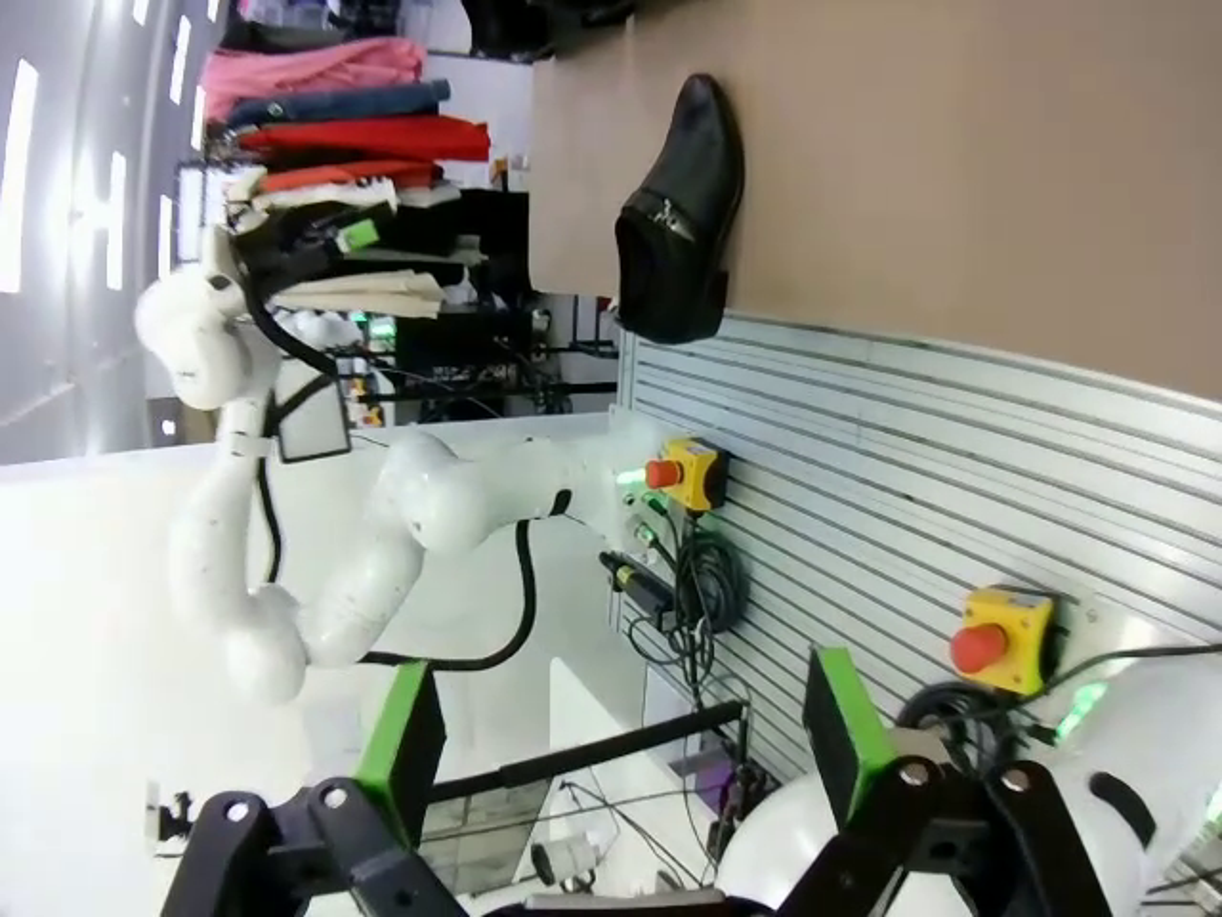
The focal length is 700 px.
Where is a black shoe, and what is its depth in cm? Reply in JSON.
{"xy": [673, 228], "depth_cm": 60.8}
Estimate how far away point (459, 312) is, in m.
3.191
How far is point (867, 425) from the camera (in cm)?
69.7
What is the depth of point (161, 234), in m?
4.190
